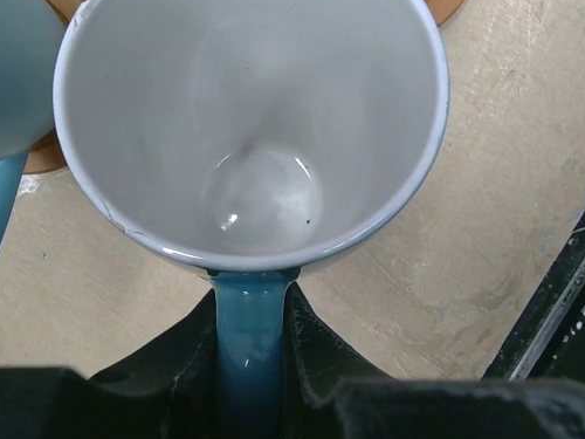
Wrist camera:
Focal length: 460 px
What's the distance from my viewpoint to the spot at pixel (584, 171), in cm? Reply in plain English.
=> That's 21.1 cm.
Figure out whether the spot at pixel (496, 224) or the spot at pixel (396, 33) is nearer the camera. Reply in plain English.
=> The spot at pixel (396, 33) is closest.
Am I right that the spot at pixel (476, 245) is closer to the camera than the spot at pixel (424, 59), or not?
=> no
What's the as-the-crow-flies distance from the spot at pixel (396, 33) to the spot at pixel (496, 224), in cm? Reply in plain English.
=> Best guess: 14.0 cm.
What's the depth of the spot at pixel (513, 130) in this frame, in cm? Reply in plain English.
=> 20.6 cm from the camera.
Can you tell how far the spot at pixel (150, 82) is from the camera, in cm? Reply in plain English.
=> I'd say 12.0 cm.
